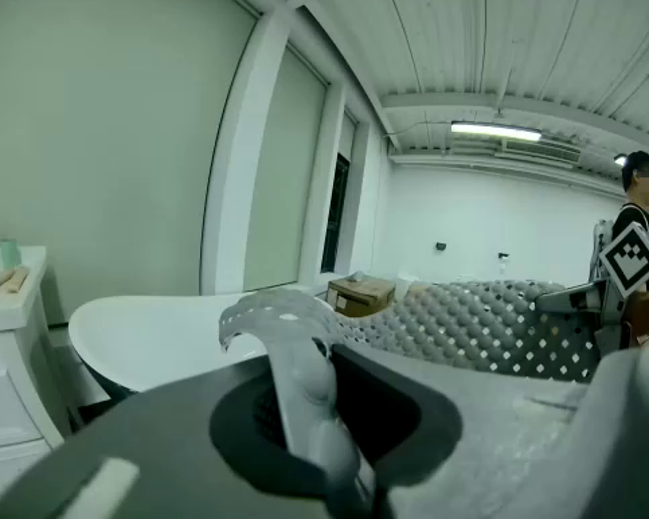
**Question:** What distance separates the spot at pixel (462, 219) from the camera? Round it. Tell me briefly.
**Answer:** Estimated at 9 ft.

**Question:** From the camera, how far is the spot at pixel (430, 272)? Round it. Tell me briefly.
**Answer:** Roughly 10 ft.

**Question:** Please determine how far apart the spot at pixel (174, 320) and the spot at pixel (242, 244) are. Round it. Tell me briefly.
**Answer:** Roughly 2 ft.

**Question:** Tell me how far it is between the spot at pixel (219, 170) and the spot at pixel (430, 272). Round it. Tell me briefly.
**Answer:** My estimate is 11 ft.

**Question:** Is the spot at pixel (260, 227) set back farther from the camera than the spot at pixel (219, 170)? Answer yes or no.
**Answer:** yes

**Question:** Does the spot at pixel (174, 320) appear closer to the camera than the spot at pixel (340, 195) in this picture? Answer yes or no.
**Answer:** yes

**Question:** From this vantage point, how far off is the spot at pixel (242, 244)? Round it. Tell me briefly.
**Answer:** It's roughly 4 ft from the lens.

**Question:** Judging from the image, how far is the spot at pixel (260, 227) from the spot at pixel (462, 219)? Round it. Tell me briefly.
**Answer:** roughly 10 ft

